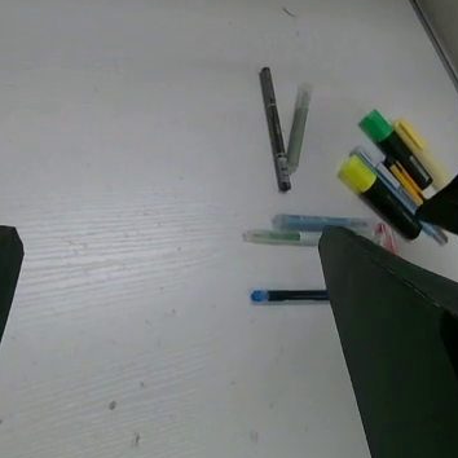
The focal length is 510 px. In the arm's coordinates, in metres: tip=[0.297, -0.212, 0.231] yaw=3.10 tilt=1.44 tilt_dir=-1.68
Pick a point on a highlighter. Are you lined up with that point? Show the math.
Highlighter: at (353, 174)
Spot straight below the gripper: (35, 368)
Error right in the picture ≈ 0.291 m
Error up in the picture ≈ 0.211 m
Picture right, in the arm's axes = (cos(yaw), sin(yaw)) = (cos(3.10), sin(3.10)) = (-0.999, 0.042)
Picture up, in the arm's axes = (-sin(yaw), cos(yaw)) = (-0.042, -0.999)
Move = error right · picture right + error up · picture up = 0.291 · (-0.999, 0.042) + 0.211 · (-0.042, -0.999) = (-0.300, -0.199) m
Target = tip + move = (0.297, -0.212) + (-0.300, -0.199) = (-0.003, -0.411) m
Distance to move = √((-0.300)² + (-0.199)²) = 0.360 m
Lined up (within 0.02 m)? 0.360 ≥ 0.02, so no
